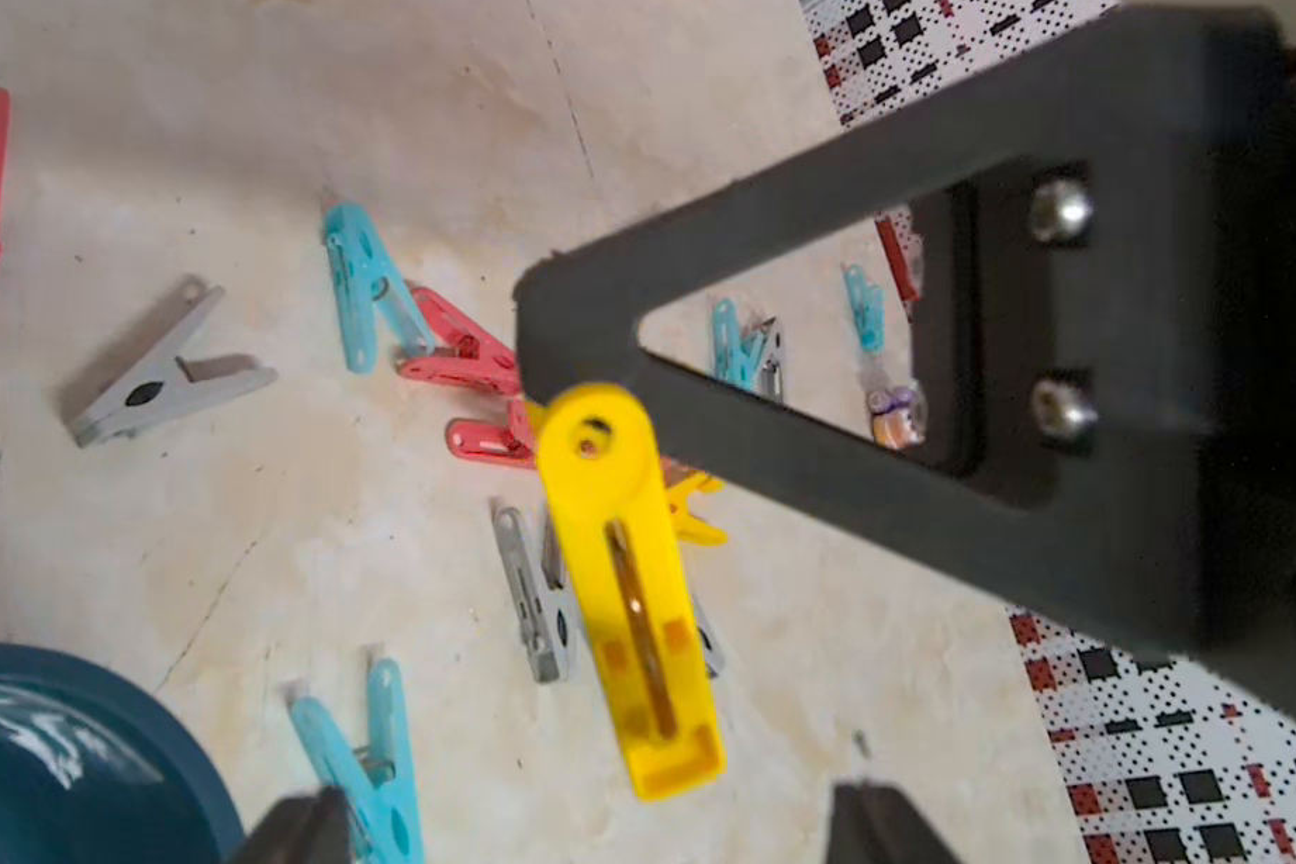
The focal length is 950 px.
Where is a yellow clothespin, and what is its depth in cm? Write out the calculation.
Location: (602, 467)
Edge pixels: (579, 387), (685, 790)
Apparent size = √((685 − 579)² + (790 − 387)²) = 417 px
Physical size ≈ 4.5 cm
Distance = focal length × physical size ÷ apparent size = 950 × 4.5 ÷ 417 = 10.3 cm
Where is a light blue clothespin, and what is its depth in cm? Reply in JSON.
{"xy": [377, 784], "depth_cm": 25.5}
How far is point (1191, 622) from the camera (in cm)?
9.7
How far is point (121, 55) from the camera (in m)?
0.287
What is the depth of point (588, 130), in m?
0.472
